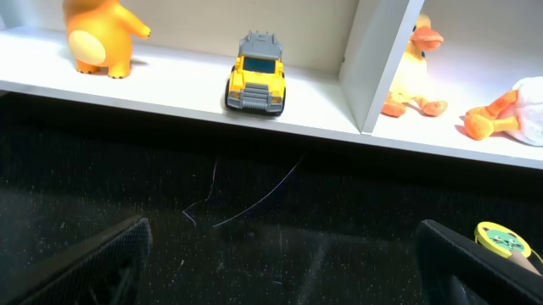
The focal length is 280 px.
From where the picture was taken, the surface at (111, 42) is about 30.1 centimetres away.
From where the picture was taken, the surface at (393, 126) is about 32.0 centimetres away.
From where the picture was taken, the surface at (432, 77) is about 40.5 centimetres away.
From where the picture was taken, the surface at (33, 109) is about 41.7 centimetres away.
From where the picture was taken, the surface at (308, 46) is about 43.2 centimetres away.
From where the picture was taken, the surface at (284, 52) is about 44.1 centimetres away.
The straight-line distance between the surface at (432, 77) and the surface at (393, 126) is 15.3 centimetres.
